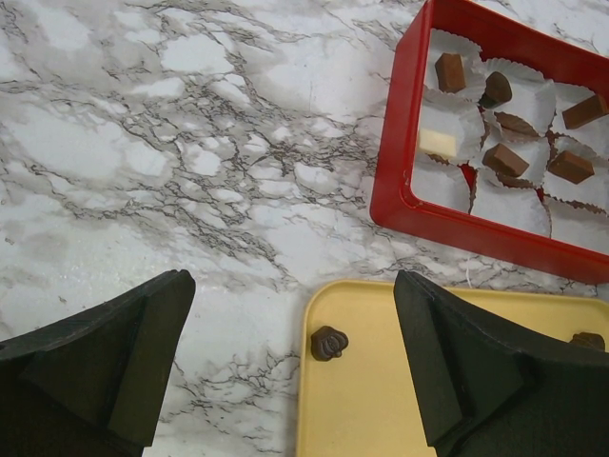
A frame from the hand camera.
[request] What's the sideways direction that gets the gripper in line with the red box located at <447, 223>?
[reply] right
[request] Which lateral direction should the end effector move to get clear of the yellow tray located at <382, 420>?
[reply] left
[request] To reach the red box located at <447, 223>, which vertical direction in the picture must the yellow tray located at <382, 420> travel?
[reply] up
